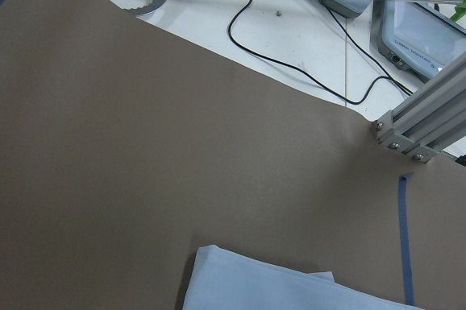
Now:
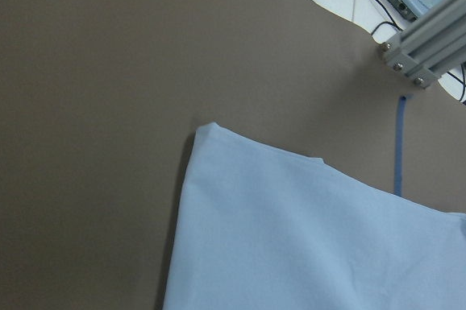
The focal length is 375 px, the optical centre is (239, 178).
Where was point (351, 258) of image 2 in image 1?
out of view
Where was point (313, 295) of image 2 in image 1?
out of view
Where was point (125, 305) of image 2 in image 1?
out of view
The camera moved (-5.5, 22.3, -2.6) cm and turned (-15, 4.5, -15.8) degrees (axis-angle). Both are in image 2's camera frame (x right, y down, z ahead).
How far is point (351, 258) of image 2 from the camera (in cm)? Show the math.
Same point in image 1: out of view, so can't triangulate
Depth: about 31.6 cm
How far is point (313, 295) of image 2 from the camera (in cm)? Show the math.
Same point in image 1: out of view, so can't triangulate
Depth: about 28.9 cm
